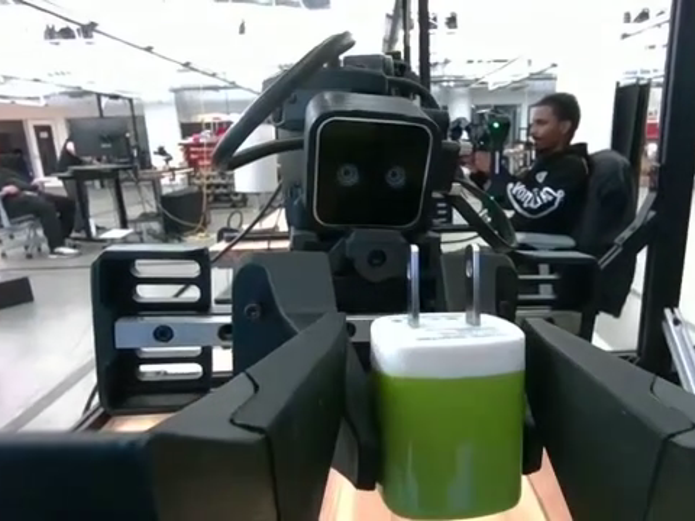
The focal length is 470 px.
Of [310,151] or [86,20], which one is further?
[86,20]

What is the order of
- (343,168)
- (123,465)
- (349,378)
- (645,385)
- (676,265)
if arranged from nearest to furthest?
1. (123,465)
2. (645,385)
3. (349,378)
4. (343,168)
5. (676,265)

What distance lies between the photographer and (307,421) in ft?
0.239

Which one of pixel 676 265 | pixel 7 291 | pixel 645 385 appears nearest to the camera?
pixel 645 385

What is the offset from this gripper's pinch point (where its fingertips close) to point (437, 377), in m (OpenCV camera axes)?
(-0.005, 0.001, -0.024)

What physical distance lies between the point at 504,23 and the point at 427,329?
4689mm

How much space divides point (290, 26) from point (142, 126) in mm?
1792

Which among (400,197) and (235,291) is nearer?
(235,291)

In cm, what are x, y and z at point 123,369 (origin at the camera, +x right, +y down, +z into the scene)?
(-7.3, 3.6, 16.2)

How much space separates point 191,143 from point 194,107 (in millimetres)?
376

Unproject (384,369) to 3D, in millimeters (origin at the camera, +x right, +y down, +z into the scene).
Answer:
(7, 21, 88)

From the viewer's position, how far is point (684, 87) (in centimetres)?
49.1

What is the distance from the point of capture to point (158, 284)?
0.523 ft

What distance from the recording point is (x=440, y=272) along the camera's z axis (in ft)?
0.540

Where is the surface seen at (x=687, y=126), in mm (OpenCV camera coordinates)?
(391, -155, 501)

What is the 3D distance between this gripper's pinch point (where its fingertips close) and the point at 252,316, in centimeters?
6.2

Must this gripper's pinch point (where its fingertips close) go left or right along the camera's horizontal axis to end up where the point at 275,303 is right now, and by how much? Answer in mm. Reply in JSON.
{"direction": "left", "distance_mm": 42}

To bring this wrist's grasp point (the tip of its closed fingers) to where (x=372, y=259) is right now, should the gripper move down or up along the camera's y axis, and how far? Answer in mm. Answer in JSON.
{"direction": "up", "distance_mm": 20}

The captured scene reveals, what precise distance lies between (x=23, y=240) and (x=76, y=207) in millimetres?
516

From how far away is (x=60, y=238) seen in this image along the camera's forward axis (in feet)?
15.238

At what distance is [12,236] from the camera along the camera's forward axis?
14.604ft

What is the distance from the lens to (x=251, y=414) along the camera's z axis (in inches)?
2.57

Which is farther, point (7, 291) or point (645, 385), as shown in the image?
point (7, 291)

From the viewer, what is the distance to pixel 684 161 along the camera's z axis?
0.513 meters

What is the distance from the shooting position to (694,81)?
0.487 metres

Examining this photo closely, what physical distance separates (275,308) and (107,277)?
0.058m

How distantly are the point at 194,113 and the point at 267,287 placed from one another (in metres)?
5.242
